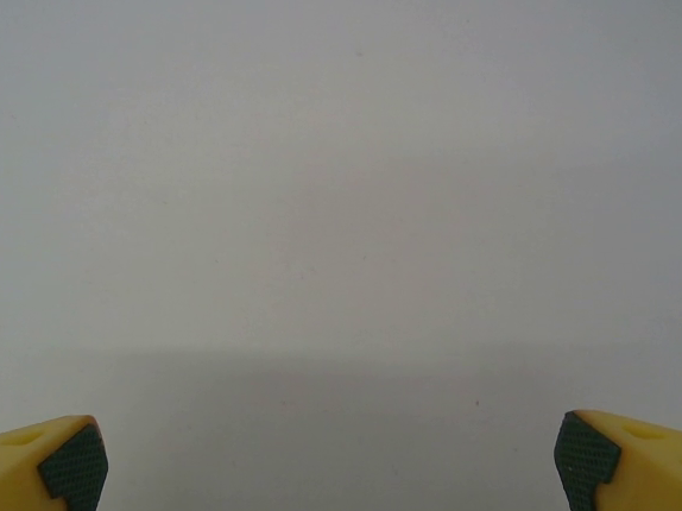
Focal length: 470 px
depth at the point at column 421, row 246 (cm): 17.1
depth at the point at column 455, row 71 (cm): 23.1
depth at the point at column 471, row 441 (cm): 13.3
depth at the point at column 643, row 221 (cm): 18.2
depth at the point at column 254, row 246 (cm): 16.7
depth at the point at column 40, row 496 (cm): 7.3
